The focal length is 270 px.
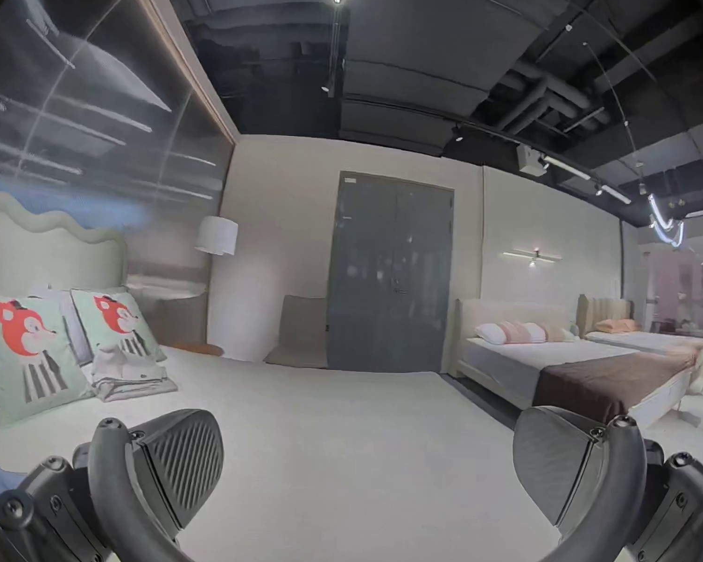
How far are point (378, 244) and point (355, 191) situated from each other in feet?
2.239

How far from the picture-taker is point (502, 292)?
3.071 m

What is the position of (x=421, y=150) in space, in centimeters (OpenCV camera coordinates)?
(85.9, -164.4, 299.2)

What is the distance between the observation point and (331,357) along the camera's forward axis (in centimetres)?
289.7

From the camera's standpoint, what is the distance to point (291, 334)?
2.080 meters

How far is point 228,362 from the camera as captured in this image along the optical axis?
1.253 meters

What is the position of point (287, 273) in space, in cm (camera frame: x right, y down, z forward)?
(-70.7, -8.7, 286.9)

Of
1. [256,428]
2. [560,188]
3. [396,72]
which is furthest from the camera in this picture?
[560,188]

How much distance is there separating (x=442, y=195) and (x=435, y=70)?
1622 mm

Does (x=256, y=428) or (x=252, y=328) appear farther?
(x=252, y=328)

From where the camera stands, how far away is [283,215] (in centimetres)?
289.6

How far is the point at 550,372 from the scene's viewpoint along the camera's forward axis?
4.598 feet

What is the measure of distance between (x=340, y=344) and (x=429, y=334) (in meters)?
1.056

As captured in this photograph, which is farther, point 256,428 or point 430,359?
point 430,359

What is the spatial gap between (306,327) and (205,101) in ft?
7.714

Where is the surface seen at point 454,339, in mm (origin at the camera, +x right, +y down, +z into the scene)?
(1215, 702, 2942)

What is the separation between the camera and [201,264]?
2.542m

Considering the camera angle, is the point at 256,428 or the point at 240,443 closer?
the point at 240,443

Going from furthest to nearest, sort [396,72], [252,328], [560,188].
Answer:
[560,188]
[252,328]
[396,72]

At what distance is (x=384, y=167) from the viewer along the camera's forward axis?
3.019 m

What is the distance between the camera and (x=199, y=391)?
0.837 meters

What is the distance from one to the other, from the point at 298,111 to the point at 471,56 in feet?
7.540

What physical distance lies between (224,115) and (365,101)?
5.004 feet
